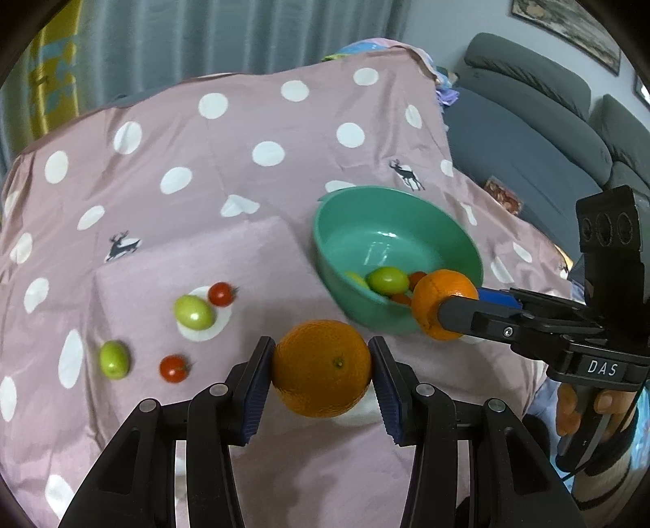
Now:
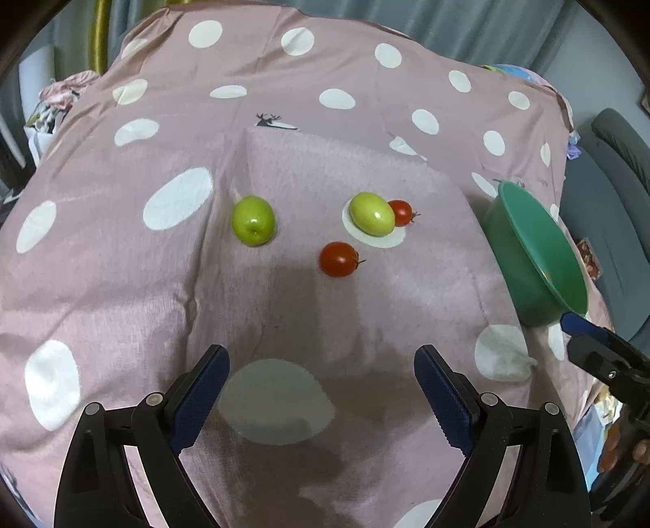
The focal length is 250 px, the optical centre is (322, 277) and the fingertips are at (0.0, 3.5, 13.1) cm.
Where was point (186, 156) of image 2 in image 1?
[67, 317]
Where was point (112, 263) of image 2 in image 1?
[58, 415]
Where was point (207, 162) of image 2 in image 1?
[77, 321]
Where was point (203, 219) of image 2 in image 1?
[84, 376]
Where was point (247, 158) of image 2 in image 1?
[100, 302]
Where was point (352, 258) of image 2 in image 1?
[181, 366]
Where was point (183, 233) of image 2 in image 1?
[79, 389]
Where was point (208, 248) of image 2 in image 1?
[96, 393]
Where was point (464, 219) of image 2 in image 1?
[292, 262]
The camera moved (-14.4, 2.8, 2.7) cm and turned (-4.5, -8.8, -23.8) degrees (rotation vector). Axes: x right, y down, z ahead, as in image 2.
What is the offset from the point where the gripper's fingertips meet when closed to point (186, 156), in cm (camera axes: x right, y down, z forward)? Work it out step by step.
Match in image 1: (67, 317)
Lens distortion: too large to triangulate
Estimated depth: about 20.6 cm
Right of the camera: about -13.8 cm
Down from the camera: about -12.4 cm
From the fingertips = (right, down, depth) - fingertips = (-13.8, -12.4, 20.6) - (0.0, 3.5, 13.1) = (-13.8, -15.9, 7.5) cm
Is that point where the fingertips would close? no
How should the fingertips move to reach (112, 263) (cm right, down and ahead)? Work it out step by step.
Match in image 1: (58, 415)
Lens distortion: too large to triangulate
Estimated depth: about 14.4 cm
Right of the camera: about -16.4 cm
Down from the camera: about -1.1 cm
From the fingertips = (right, down, depth) - fingertips = (-16.4, -1.1, 14.4) - (0.0, 3.5, 13.1) = (-16.4, -4.6, 1.3) cm
Is that point where the fingertips would close? no
